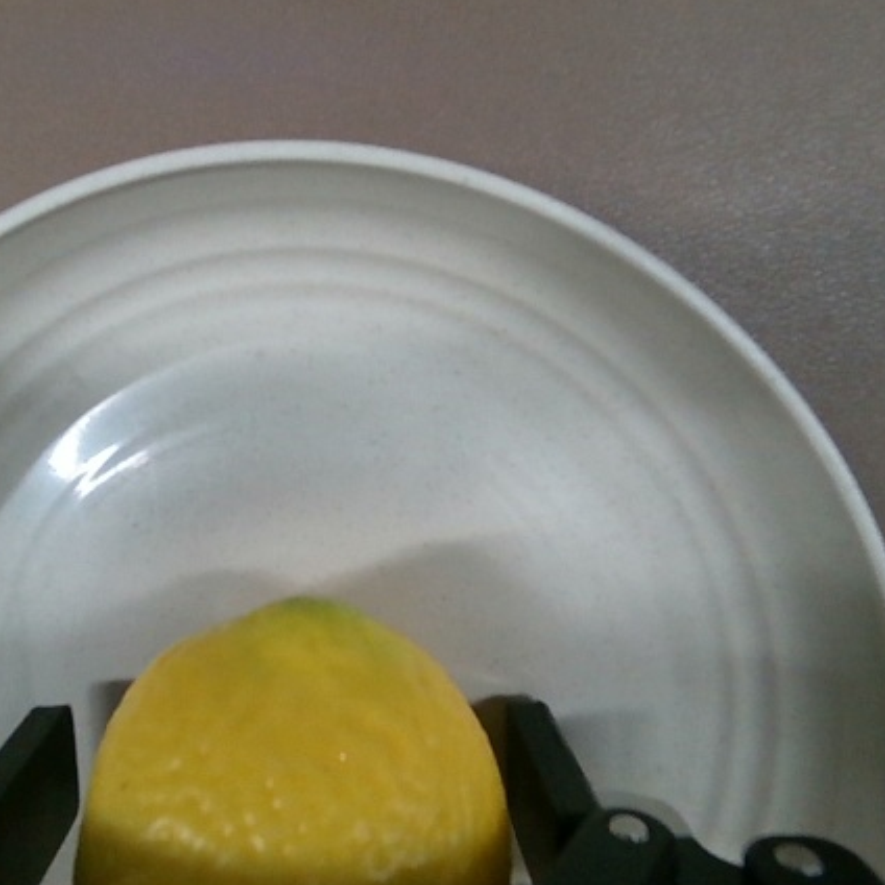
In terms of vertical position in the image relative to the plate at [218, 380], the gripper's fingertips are further down.
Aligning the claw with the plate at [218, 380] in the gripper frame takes 0.012 metres to the left and 0.070 metres up.
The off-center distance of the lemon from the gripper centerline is 0.004 metres to the right.
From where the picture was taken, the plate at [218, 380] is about 0.143 metres away.
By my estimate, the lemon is 0.095 metres from the camera.
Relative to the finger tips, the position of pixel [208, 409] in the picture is higher.
